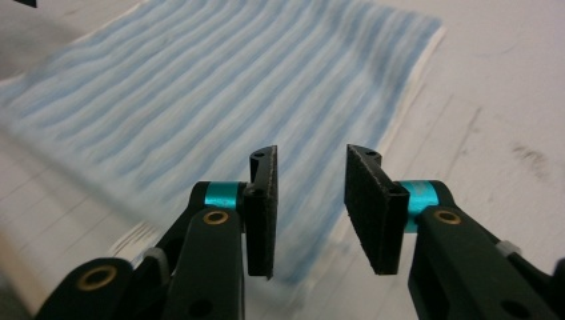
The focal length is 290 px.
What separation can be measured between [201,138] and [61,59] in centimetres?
16.2

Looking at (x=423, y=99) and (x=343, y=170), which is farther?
(x=423, y=99)

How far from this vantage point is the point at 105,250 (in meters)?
0.14

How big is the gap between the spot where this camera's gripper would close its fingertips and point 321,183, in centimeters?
5.3

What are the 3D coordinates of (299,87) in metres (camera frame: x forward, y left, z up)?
(0.213, -0.013, 0.054)

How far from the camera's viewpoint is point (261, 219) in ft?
0.24

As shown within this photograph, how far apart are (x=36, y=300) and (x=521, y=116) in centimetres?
29.4

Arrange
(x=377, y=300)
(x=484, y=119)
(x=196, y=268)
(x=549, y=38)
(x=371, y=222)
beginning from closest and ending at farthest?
1. (x=196, y=268)
2. (x=371, y=222)
3. (x=377, y=300)
4. (x=484, y=119)
5. (x=549, y=38)

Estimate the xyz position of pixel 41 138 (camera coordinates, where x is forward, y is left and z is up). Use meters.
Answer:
(0.189, 0.158, 0.015)

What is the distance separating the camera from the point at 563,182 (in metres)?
0.16

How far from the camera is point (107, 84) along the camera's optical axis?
0.22m

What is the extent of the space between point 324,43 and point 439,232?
0.714ft

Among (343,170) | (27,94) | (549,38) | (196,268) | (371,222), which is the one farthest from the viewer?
(549,38)

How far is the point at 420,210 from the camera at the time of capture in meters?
0.07

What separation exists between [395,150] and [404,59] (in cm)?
9.7

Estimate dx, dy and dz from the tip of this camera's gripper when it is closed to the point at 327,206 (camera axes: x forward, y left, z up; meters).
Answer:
(0.042, -0.015, -0.016)

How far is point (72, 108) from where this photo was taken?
0.672ft

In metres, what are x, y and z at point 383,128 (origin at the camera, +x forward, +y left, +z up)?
(0.188, -0.066, 0.021)

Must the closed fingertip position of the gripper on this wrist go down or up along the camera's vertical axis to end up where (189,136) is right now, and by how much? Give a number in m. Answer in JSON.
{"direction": "up", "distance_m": 0.024}

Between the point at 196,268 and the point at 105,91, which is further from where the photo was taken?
the point at 105,91

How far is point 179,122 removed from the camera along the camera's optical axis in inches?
7.67

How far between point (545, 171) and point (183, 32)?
0.946 feet

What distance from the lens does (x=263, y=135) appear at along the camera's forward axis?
0.19 meters

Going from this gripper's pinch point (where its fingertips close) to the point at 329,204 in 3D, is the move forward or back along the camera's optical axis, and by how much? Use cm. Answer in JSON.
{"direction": "forward", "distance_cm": 4.3}

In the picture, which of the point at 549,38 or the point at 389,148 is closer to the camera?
the point at 389,148

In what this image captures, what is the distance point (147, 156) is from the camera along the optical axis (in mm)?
178
